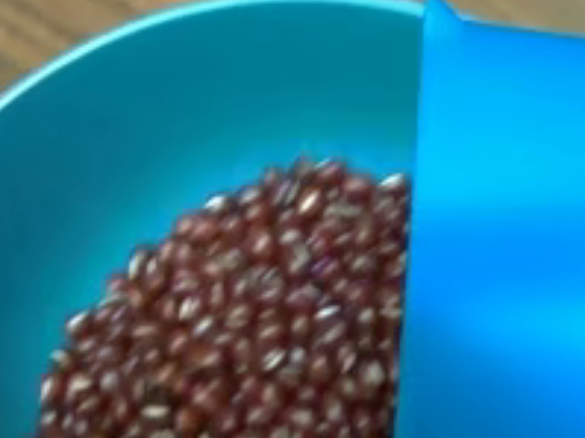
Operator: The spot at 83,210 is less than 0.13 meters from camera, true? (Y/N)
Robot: N
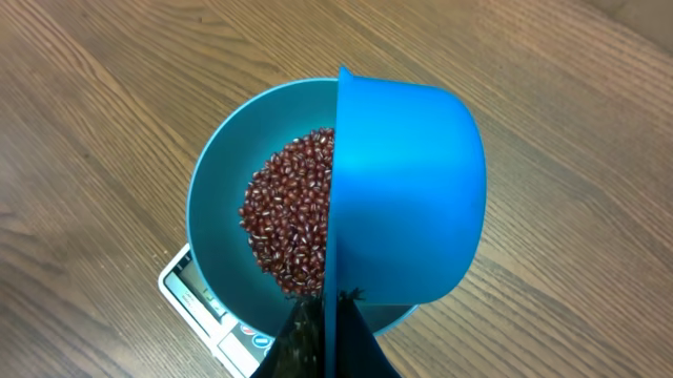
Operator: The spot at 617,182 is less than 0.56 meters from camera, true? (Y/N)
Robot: Y
